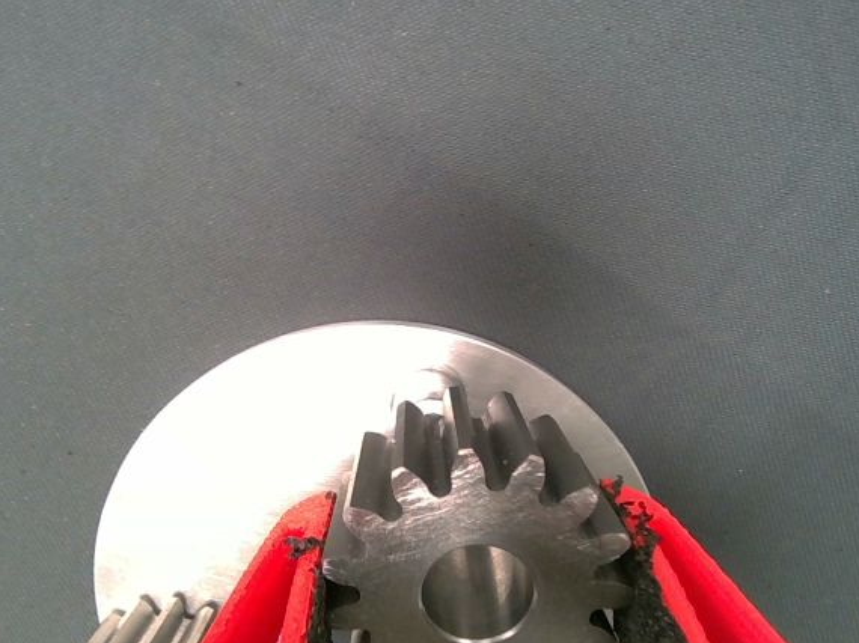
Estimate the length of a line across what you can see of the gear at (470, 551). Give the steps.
Physical span ≈ 3.9 cm
Edge pixels: (343, 517), (630, 595)
Span in the image = √((630 − 343)² + (595 − 517)²) = 297 px
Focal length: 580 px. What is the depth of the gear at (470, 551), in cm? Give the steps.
Distance from the camera = focal length × physical span ÷ span in the image = 580 × 3.9 ÷ 297 = 7.6 cm
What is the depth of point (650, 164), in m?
0.126
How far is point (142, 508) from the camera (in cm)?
13.2
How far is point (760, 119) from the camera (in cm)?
12.4
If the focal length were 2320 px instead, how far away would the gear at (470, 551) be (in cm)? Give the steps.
Distance from the camera = focal length × physical span ÷ span in the image = 2320 × 3.9 ÷ 297 = 30.5 cm
